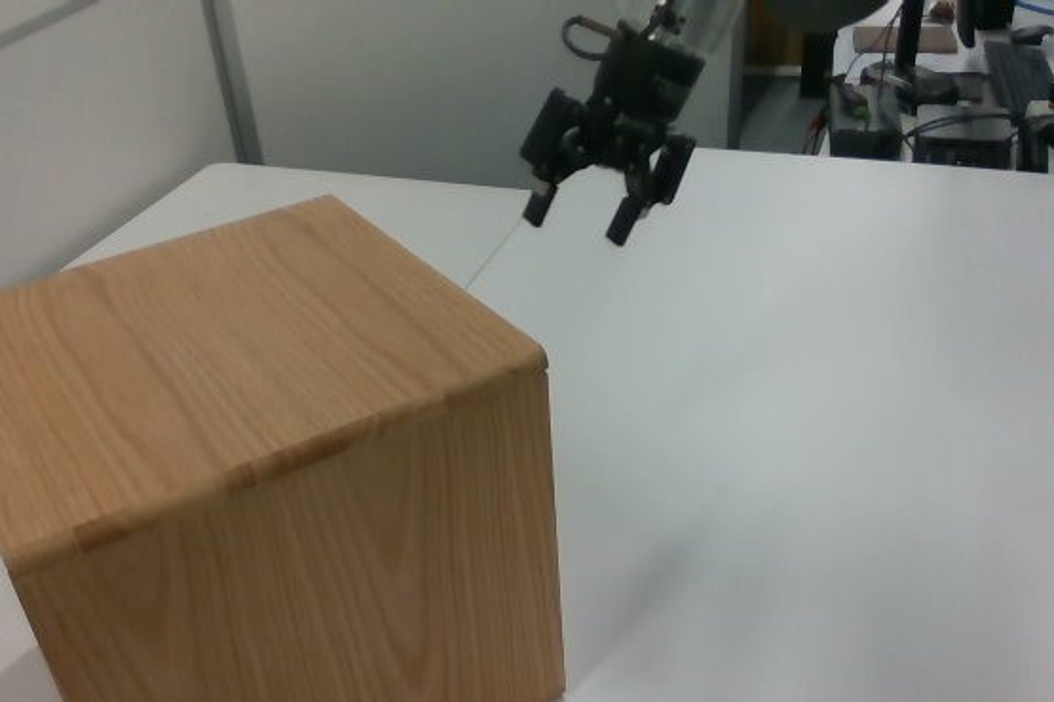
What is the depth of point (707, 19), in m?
0.847
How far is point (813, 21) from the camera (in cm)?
76.0
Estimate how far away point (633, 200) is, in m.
0.974
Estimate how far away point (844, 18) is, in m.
0.751
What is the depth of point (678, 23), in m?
0.846
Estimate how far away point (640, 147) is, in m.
0.920
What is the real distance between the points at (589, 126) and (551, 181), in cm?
5.1
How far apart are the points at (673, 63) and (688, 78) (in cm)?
2.1
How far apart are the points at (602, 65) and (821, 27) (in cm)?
18.8
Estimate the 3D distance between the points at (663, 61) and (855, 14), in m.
0.160
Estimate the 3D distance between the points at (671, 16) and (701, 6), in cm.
2.4
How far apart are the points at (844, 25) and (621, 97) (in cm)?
18.3
